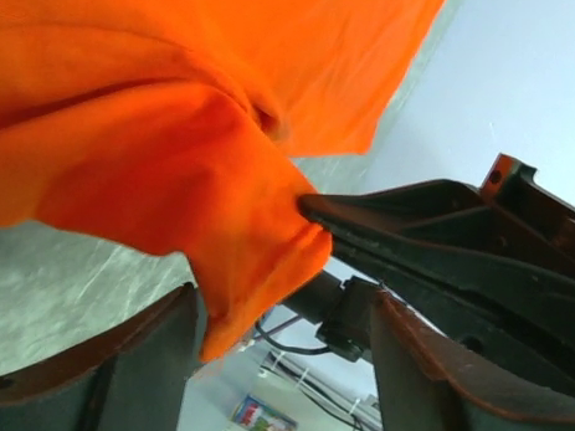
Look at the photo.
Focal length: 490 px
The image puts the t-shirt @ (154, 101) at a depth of 6.1 in.
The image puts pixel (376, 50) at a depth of 16.5 in.
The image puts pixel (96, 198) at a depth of 5.9 in.
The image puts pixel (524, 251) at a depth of 7.1 in.
